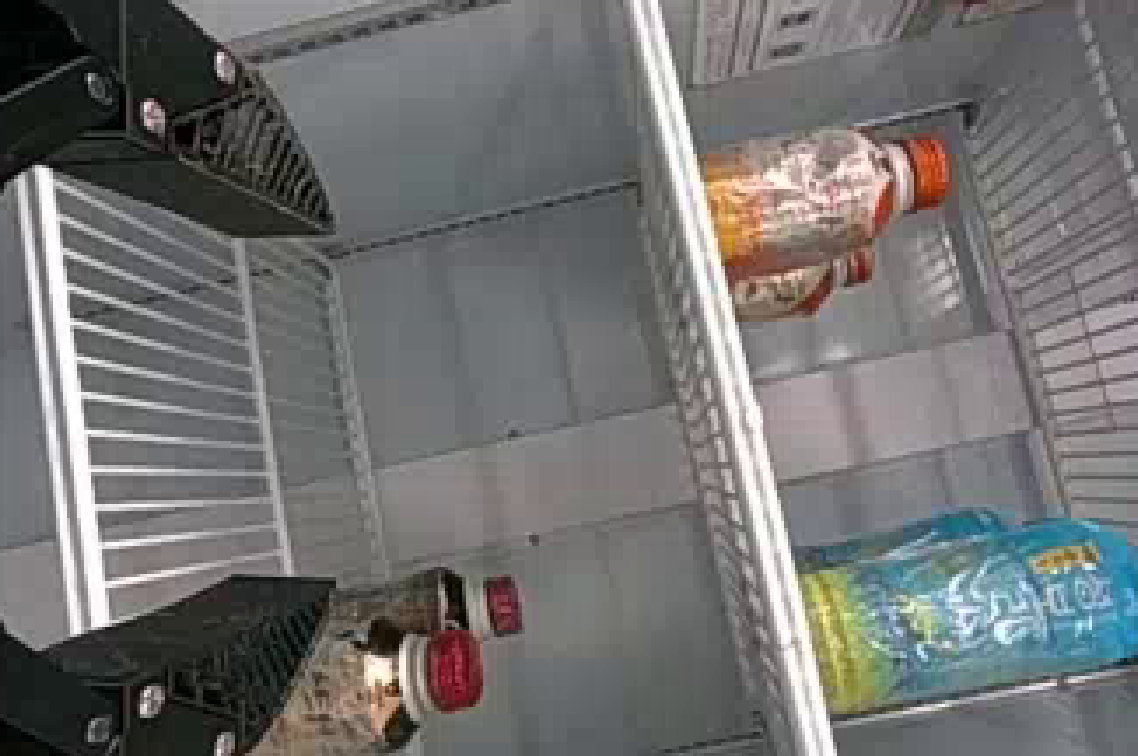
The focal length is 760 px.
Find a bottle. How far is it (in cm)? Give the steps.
Position in the image: (1031, 603)
Opposite edges: (1010, 534), (1040, 677)
Apparent span = sqrt((1040 - 1010)^2 + (677 - 534)^2) = 146 px
Real span: about 6.5 cm
Distance from the camera = focal length * real span / apparent span = 760 * 6.5 / 146 = 33.8 cm
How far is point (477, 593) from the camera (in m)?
0.48
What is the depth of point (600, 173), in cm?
61.5
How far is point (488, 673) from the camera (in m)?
0.63
